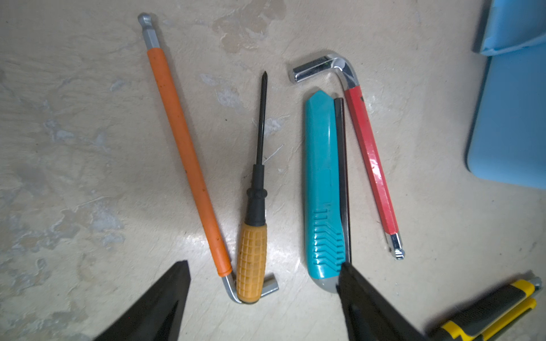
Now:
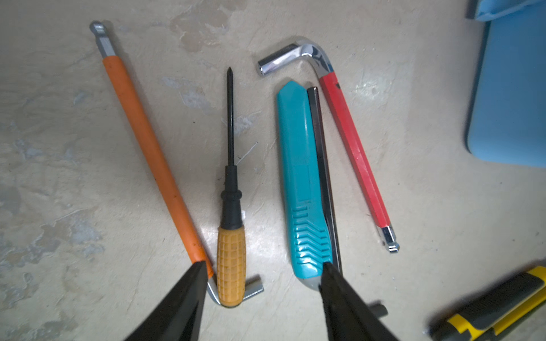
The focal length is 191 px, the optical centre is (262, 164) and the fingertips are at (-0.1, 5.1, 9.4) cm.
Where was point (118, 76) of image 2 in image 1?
[161, 68]
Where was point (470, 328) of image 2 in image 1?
[462, 334]
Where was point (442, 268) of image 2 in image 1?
[439, 277]
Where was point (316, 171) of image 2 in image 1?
[337, 176]
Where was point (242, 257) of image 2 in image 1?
[264, 254]
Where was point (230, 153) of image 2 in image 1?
[259, 153]
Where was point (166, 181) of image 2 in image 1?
[195, 174]
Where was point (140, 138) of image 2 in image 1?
[175, 130]
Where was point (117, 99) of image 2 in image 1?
[157, 90]
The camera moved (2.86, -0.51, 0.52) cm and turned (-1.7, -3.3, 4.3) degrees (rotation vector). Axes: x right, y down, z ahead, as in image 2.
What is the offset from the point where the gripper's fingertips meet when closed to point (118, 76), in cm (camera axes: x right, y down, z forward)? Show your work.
Match in image 1: (161, 68)
Lens distortion: small
With the camera's turn undone = (161, 68) rotated by (1.7, 3.3, -4.3) degrees = (166, 71)
Shift in x = 166 - 118 = 48 px
Pixels from centre = 166 - 262 = -96 px
Depth = (focal length * move right - pixels from centre * move ahead) / shift = (191 * 2.86 - (-96) * 0.52) / 48 = (546.26 - (-49.92)) / 48 = 596.18 / 48 = 12.4 cm
Right of the camera ~ -9.4 cm
Down from the camera ~ -5.4 cm
Offset = (right, down, depth) - fingertips = (-9.4, -5.4, 12.4) - (-0.1, 5.1, 9.4) = (-9.3, -10.5, 3.0) cm
Between the fingers? no
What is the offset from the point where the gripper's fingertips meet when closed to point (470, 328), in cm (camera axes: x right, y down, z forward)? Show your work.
Match in image 1: (462, 334)
Lens distortion: small
With the camera's turn undone = (462, 334) rotated by (1.7, 3.3, -4.3) degrees = (494, 319)
Shift in x = 494 - 470 = 24 px
Pixels from centre = 494 - 262 = 232 px
Depth = (focal length * move right - pixels from centre * move ahead) / shift = (191 * 2.86 - 232 * 0.52) / 24 = (546.26 - 120.64) / 24 = 425.62 / 24 = 17.7 cm
Right of the camera ~ 19.3 cm
Down from the camera ~ 14.2 cm
Offset = (right, down, depth) - fingertips = (19.3, 14.2, 17.7) - (-0.1, 5.1, 9.4) = (19.4, 9.1, 8.3) cm
Between the fingers? no
